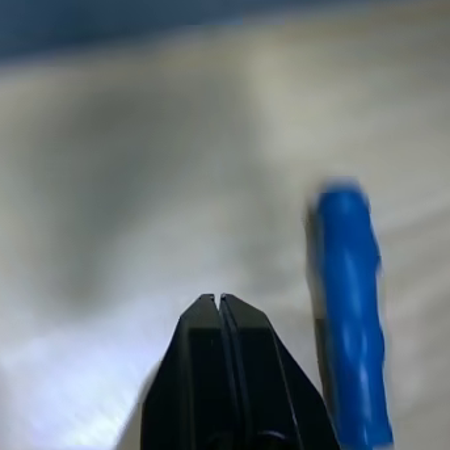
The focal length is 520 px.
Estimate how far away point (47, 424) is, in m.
0.153
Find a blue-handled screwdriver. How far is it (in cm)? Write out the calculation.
Pixel: (348, 257)
Opposite edges: (329, 345), (384, 341)
Apparent size = √((384 − 329)² + (345 − 341)²) = 55 px
Real size ≈ 1.8 cm
Distance = focal length × real size / apparent size = 520 × 1.8 / 55 = 17.0 cm
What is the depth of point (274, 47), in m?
0.221
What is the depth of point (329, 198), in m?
0.180
